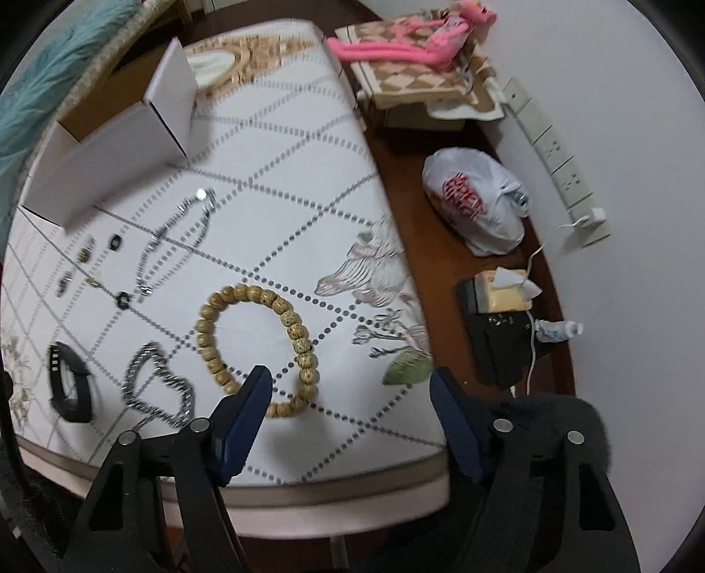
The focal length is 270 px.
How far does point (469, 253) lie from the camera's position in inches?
25.16

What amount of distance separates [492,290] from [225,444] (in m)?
0.60

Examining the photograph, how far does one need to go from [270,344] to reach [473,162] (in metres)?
0.62

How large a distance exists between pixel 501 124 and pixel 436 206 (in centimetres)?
33.2

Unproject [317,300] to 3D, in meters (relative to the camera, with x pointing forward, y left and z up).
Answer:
(0.159, 0.019, 0.000)

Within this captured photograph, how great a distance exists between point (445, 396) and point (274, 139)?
0.20 meters

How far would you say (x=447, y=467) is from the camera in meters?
0.15

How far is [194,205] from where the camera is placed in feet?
0.54

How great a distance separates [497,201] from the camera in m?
0.48

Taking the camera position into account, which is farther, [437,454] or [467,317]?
[467,317]

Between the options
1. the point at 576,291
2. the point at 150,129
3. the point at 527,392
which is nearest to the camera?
the point at 150,129

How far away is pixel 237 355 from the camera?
151mm

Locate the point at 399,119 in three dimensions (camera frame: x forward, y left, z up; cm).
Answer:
(55.4, -12.0, 44.4)

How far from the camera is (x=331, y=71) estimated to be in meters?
0.20

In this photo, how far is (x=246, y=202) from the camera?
16.7 cm

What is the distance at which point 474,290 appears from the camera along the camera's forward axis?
0.60 metres

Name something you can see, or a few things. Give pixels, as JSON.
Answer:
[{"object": "wooden bead bracelet", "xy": [256, 340]}]

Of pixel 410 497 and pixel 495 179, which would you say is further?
pixel 495 179
